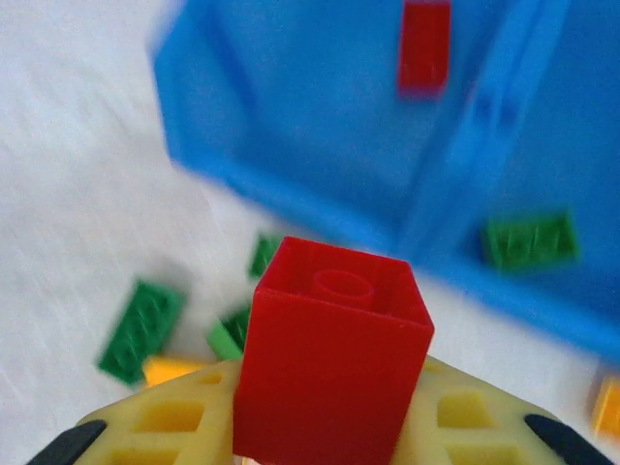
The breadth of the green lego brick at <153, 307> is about 33 mm.
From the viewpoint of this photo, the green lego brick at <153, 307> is 251 mm away.
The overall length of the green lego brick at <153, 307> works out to 66 mm.
